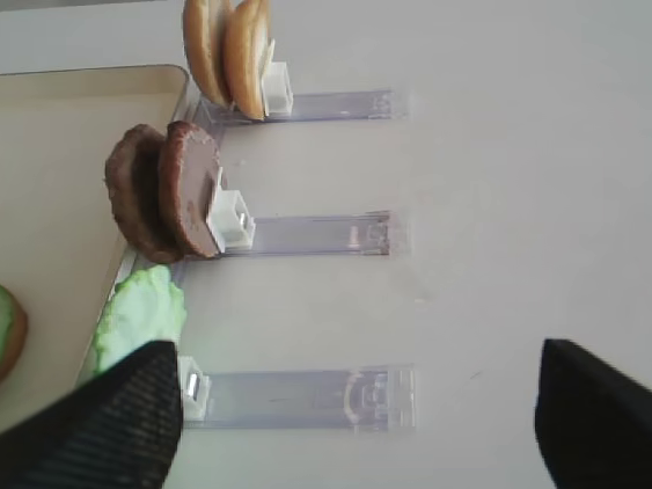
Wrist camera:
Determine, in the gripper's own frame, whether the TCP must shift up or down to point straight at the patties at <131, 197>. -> down
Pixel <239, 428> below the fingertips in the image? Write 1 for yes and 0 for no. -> 1
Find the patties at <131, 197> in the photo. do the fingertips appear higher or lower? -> lower
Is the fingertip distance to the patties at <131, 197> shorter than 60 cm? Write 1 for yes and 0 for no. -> 1
